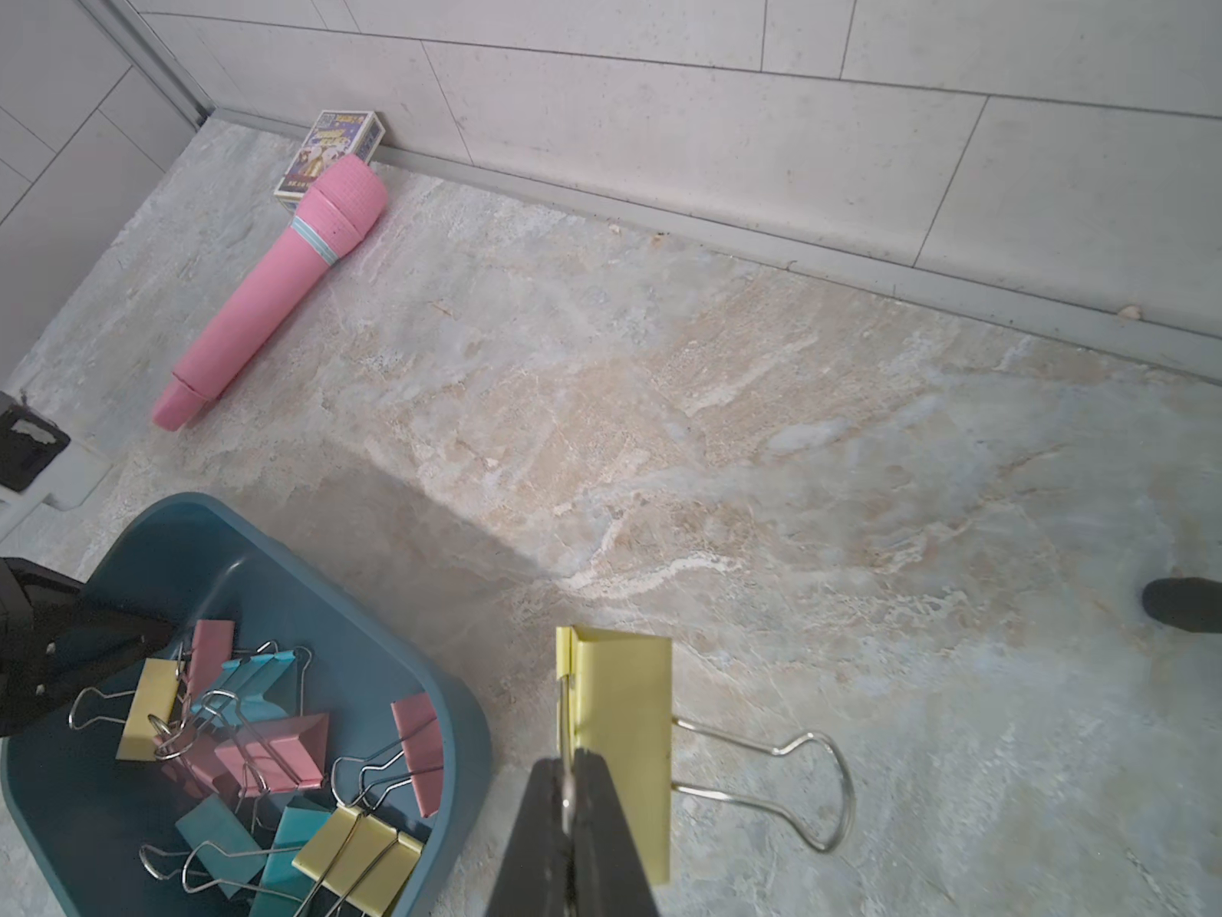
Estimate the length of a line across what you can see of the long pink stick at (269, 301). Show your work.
True size ≈ 23.6 cm
Opposite edges: (172, 430), (369, 169)
Size in the image = √((369 − 172)² + (430 − 169)²) = 327 px
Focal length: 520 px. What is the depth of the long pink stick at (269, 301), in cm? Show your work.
Depth = focal length × true size ÷ size in the image = 520 × 23.6 ÷ 327 = 37.5 cm
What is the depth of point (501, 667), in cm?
27.3
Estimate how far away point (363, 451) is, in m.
0.35
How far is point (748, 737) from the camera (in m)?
0.23
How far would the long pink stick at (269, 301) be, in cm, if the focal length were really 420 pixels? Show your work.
Depth = focal length × true size ÷ size in the image = 420 × 23.6 ÷ 327 = 30.3 cm
